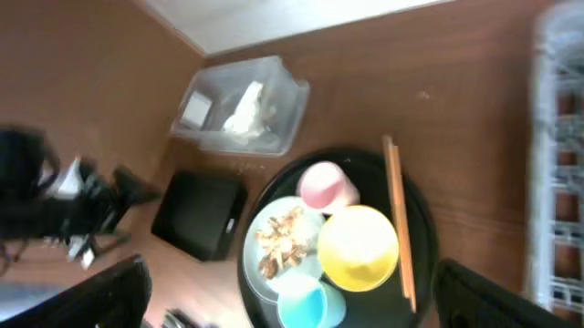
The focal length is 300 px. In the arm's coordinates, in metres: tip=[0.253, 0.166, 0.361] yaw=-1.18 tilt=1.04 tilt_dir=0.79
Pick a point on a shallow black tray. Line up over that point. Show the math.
Shallow black tray: at (378, 308)
Going straight down, the gripper lands at: (457, 307)
Offset right in the picture ~ -0.100 m
Offset up in the picture ~ 0.001 m
Picture right, in the arm's axes = (cos(yaw), sin(yaw)) = (cos(-1.18), sin(-1.18)) = (0.381, -0.925)
Picture up, in the arm's axes = (-sin(yaw), cos(yaw)) = (0.925, 0.381)
Move = offset right * picture right + offset up * picture up = -0.100 * (0.381, -0.925) + 0.001 * (0.925, 0.381) = (-0.037, 0.093) m
New position = tip + move = (0.253, 0.166) + (-0.037, 0.093) = (0.216, 0.259) m
Distance to move = sqrt((-0.037)**2 + 0.093**2) = 0.100 m
Lined up before moving (within 0.02 m)? 0.100 >= 0.02, so no
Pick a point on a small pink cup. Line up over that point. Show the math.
Small pink cup: at (327, 190)
Going straight down, the gripper lands at: (457, 307)
Offset right in the picture ~ -0.135 m
Offset up in the picture ~ 0.165 m
Picture right, in the arm's axes = (cos(yaw), sin(yaw)) = (cos(-1.18), sin(-1.18)) = (0.381, -0.925)
Picture up, in the arm's axes = (-sin(yaw), cos(yaw)) = (0.925, 0.381)
Move = offset right * picture right + offset up * picture up = -0.135 * (0.381, -0.925) + 0.165 * (0.925, 0.381) = (0.101, 0.188) m
New position = tip + move = (0.253, 0.166) + (0.101, 0.188) = (0.354, 0.354) m
Distance to move = sqrt(0.101**2 + 0.188**2) = 0.213 m
Lined up before moving (within 0.02 m)? 0.213 >= 0.02, so no
